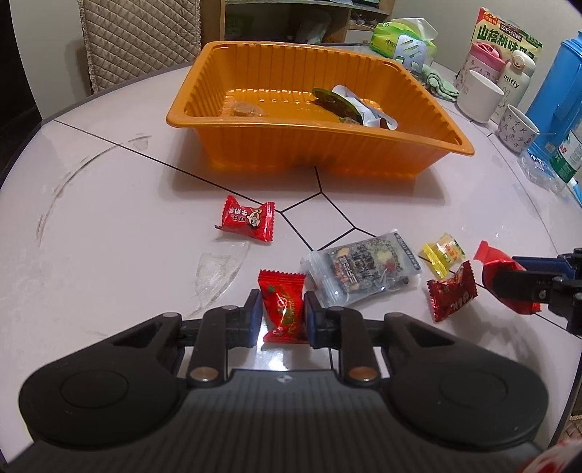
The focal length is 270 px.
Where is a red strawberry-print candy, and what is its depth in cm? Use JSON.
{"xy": [284, 306], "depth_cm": 14.7}
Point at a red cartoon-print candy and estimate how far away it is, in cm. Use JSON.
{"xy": [247, 218], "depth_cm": 19.4}
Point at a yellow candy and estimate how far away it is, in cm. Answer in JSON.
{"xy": [442, 253], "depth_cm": 20.5}
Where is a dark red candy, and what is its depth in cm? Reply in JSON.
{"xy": [451, 291], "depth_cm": 18.3}
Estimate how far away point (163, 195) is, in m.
0.220
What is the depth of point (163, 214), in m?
0.210
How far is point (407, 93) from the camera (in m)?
0.293
